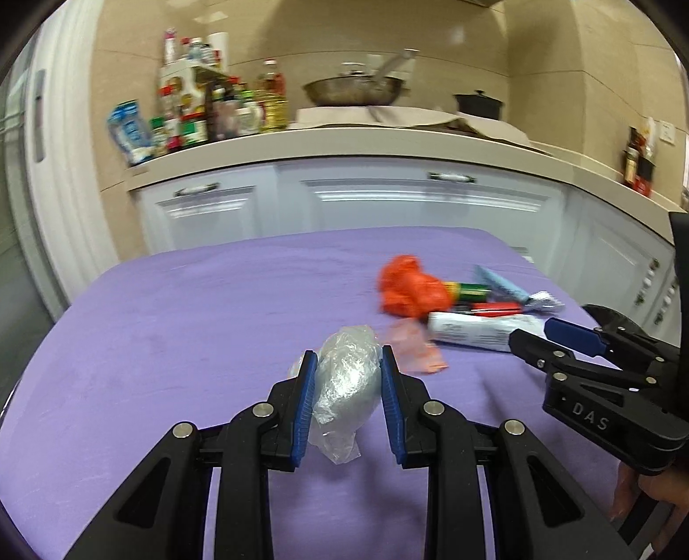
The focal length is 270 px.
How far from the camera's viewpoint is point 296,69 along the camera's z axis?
82.8cm

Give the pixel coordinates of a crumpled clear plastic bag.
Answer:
(343, 383)

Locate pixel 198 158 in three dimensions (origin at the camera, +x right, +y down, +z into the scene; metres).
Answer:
(-0.327, -0.276, 0.497)

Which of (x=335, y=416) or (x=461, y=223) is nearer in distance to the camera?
(x=335, y=416)

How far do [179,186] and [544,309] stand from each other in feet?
2.38

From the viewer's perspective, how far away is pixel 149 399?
0.17m

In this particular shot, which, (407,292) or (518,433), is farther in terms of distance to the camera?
(407,292)

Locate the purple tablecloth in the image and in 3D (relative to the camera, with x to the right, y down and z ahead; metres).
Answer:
(189,312), at (-0.176, 0.035, 0.269)

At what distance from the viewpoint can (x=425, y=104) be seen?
0.91m

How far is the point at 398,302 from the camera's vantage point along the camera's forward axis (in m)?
0.25

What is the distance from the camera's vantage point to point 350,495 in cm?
12.0

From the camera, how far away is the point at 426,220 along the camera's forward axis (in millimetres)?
616

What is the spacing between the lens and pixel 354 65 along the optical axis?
25.27 inches

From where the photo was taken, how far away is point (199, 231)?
59.6 centimetres

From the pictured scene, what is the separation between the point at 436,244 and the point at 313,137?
1.075 feet

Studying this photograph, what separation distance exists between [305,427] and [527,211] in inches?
30.13

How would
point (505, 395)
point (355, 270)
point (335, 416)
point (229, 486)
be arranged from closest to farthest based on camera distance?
point (229, 486) < point (335, 416) < point (505, 395) < point (355, 270)

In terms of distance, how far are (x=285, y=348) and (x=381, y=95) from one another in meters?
0.72

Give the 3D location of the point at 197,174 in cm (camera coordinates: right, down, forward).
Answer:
(-33.6, -24.5, 52.2)
